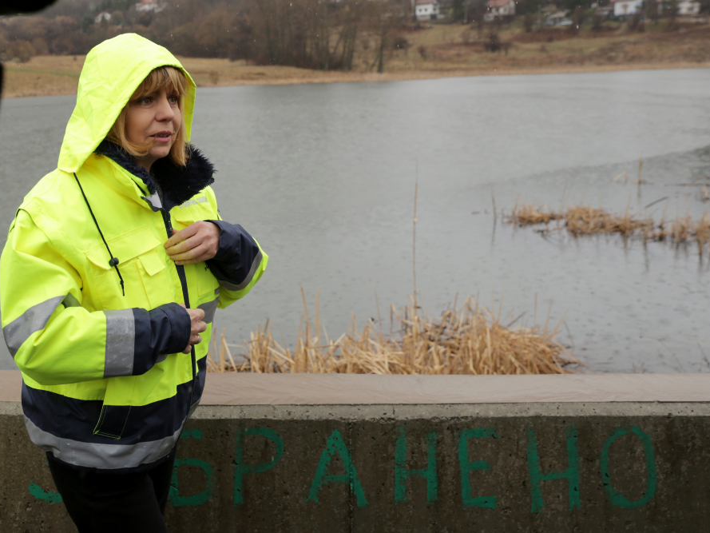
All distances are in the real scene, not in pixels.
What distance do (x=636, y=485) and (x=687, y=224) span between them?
18.1 feet

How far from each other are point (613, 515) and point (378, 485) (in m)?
0.72

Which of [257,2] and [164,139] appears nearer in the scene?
[164,139]

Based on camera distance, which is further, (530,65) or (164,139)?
(530,65)

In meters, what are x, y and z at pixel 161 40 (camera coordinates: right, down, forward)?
(-3.90, -4.56, 14.31)

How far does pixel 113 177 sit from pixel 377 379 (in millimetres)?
1247

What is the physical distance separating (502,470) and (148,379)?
117 cm

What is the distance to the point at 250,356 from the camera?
165 inches

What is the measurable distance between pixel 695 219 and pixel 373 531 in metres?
6.46

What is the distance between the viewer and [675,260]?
6.57 meters

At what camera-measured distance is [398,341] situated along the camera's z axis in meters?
4.93

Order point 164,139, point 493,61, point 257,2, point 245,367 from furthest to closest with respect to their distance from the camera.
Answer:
point 493,61
point 257,2
point 245,367
point 164,139

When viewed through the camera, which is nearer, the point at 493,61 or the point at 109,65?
the point at 109,65

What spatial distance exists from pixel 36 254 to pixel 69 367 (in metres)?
0.23

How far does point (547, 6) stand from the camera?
82.3 ft

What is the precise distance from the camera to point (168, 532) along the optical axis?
223cm

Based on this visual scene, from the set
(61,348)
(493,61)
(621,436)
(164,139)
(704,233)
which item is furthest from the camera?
(493,61)

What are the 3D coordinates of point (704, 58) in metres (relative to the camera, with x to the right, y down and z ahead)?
(13.95, -8.28, 28.72)

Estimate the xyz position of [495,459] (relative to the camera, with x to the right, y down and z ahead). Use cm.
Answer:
(43, 59, 218)

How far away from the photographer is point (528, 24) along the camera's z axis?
2430 centimetres

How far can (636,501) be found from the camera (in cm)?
218

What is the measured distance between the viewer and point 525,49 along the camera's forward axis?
25.8 meters

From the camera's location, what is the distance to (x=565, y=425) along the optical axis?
2166 millimetres
